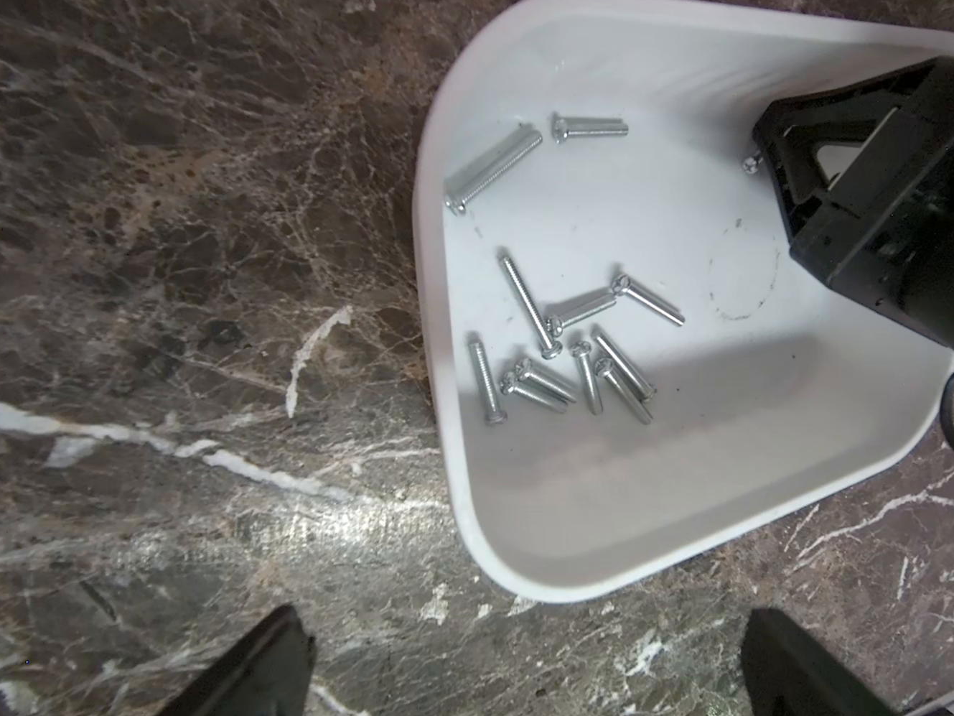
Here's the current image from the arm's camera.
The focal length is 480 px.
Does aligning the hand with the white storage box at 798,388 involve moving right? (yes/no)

Yes

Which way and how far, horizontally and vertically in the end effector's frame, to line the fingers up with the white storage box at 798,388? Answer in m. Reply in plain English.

The in-plane displacement from the gripper axis to the white storage box at 798,388 amounts to 0.143 m to the right and 0.039 m down.

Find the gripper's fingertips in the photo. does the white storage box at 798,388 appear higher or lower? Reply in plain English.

The white storage box at 798,388 is higher in the photo.

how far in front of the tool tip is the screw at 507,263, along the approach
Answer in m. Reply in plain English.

The approach-axis offset between the TCP and the screw at 507,263 is 0.113 m.

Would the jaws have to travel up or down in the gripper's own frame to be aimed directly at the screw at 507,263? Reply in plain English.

In the tool frame, pointing straight at the screw at 507,263 requires the gripper to move up.

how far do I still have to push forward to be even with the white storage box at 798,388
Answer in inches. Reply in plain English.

Counting only the direction the gripper points, the white storage box at 798,388 is ahead of the jaw tips by 6.2 in.

